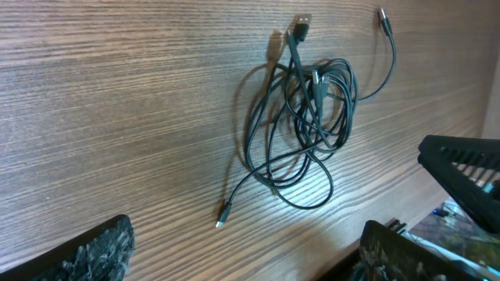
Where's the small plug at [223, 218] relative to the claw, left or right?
Left.

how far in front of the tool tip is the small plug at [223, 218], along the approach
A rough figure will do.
Approx. 13 cm.

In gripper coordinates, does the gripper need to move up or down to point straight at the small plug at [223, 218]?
Down.

